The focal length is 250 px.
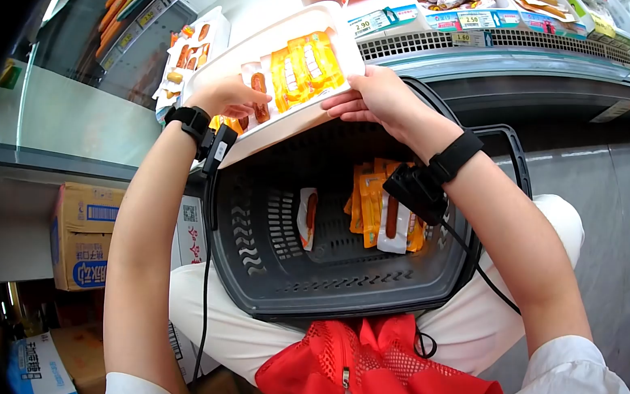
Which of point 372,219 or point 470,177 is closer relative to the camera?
point 470,177

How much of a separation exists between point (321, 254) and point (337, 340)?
0.426 m

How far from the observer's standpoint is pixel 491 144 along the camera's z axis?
0.550 metres

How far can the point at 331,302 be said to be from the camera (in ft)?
1.262

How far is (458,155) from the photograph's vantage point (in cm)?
18.6

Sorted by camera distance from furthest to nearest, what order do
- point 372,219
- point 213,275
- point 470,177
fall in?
1. point 372,219
2. point 213,275
3. point 470,177

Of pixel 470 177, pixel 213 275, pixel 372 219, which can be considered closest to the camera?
pixel 470 177

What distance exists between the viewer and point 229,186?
1.805 feet

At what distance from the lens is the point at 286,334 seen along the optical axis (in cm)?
40.1

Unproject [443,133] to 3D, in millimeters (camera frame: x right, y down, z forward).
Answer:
(109, -58, 192)

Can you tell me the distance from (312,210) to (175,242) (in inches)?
16.08

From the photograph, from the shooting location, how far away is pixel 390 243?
0.591 meters

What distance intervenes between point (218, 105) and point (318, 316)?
35.6 centimetres

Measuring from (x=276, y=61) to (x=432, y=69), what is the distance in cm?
27.7

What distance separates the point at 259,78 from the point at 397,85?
29.4 cm

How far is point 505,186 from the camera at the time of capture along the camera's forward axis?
169 mm

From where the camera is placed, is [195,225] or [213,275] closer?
[213,275]

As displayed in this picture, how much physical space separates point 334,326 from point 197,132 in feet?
1.093

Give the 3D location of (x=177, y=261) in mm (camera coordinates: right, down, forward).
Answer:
(-367, 156, 568)

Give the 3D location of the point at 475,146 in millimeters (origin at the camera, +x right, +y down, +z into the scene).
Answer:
(141, -49, 187)

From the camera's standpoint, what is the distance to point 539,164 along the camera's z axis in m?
0.576

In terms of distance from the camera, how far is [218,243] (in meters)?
0.488
